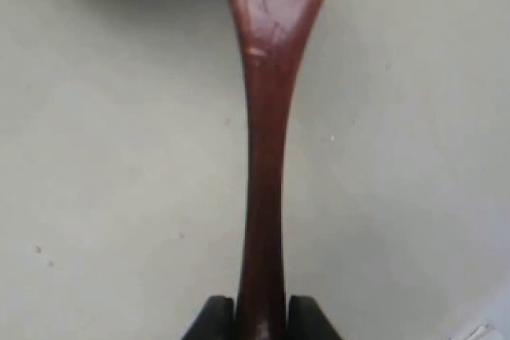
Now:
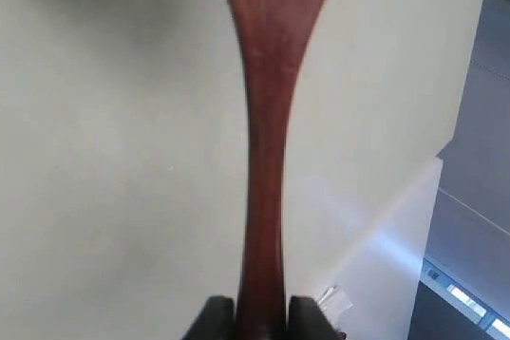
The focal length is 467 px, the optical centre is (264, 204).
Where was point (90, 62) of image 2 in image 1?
[158, 63]
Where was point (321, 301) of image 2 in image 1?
[466, 339]
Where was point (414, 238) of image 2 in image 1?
out of view
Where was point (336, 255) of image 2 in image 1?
[483, 287]
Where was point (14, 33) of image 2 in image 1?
[81, 38]
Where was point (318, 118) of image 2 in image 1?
[438, 120]
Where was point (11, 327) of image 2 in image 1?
[108, 319]
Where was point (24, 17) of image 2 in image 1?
[88, 22]
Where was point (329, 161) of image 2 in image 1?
[459, 172]
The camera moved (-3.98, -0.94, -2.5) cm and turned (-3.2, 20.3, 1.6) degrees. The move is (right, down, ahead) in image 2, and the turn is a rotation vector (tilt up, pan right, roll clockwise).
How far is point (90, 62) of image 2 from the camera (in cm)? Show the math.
Match in image 1: (158, 63)
Lens distortion: small
Without the rotation = (158, 63) rotated by (3.2, -20.3, -1.6) degrees = (-50, 13)
Disparity in x = -50 - 90 = -140 px
Pixels from centre = -50 - 264 = -314 px
Depth = (focal length * move right - pixels from centre * move ahead) / disparity = (467 * (-3.98) - (-314) * (-2.5)) / (-140) = (-1858.66 - 785) / (-140) = -2643.66 / (-140) = 18.9 cm
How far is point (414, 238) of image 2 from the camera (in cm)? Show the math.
Match in image 1: out of view, so can't triangulate
Estimated depth: about 74.6 cm
